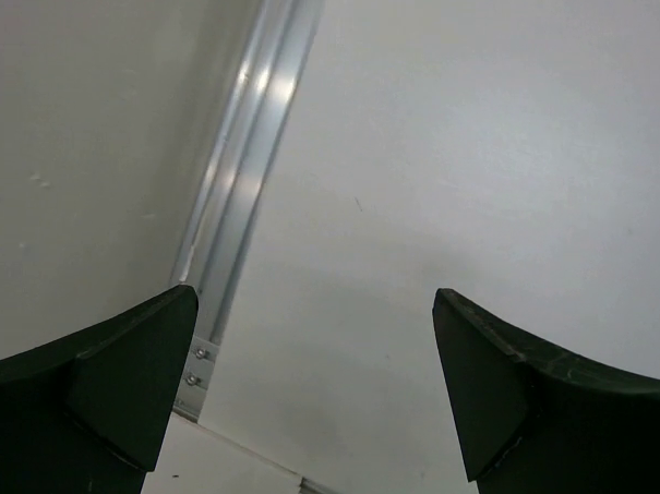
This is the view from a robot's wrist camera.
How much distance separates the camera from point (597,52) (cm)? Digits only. 34.8
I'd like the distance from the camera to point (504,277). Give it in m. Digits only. 0.358
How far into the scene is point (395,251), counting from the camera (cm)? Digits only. 37.3
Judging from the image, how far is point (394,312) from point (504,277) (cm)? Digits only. 9.7
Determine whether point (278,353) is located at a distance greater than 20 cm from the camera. Yes.
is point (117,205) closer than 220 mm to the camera No.
